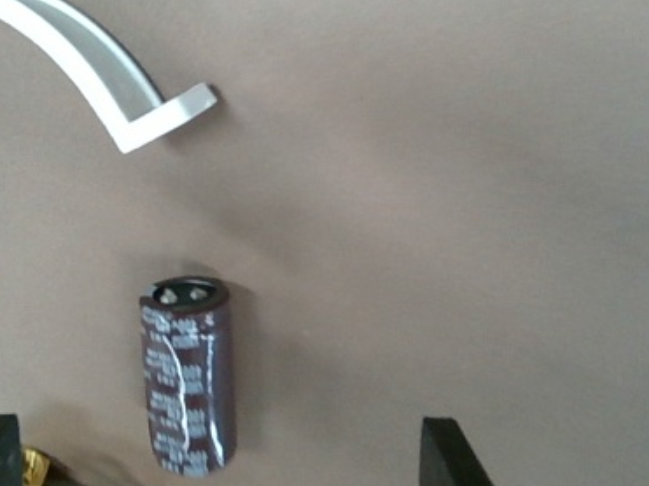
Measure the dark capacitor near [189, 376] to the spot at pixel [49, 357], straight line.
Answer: 7.5 centimetres
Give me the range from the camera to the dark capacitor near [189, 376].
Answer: 21.6 centimetres
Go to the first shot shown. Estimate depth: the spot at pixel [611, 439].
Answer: 23.5 centimetres
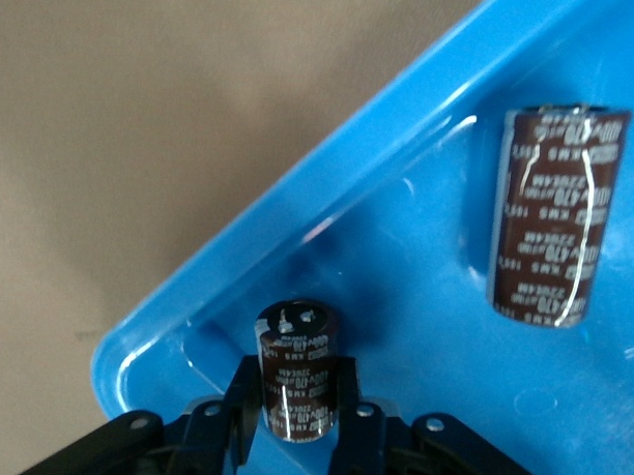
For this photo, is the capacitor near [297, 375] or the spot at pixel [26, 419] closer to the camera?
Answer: the capacitor near [297, 375]
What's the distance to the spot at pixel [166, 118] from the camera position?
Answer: 14.3 centimetres
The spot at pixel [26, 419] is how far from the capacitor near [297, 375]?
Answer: 18.0 centimetres
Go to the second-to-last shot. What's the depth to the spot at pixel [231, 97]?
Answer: 21.1 centimetres
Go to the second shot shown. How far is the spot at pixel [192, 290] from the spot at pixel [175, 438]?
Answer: 4.3 centimetres
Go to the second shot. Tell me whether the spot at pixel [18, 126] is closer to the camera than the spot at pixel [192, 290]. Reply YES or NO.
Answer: NO
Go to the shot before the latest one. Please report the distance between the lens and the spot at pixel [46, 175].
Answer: 23.0 centimetres
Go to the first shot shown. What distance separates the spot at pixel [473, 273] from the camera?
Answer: 22.1 centimetres
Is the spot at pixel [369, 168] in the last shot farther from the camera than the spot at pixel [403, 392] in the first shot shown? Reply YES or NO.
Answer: NO
